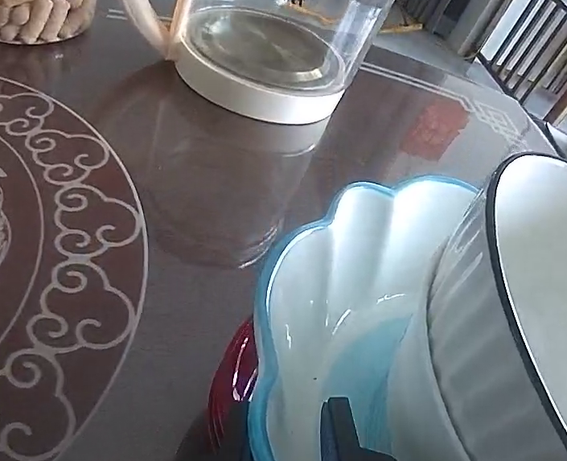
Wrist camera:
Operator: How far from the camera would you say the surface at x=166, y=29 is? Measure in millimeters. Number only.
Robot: 350
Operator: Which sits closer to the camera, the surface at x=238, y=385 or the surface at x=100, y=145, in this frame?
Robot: surface at x=238, y=385
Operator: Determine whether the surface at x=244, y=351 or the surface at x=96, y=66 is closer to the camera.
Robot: surface at x=244, y=351
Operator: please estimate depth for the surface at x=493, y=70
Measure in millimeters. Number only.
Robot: 2088
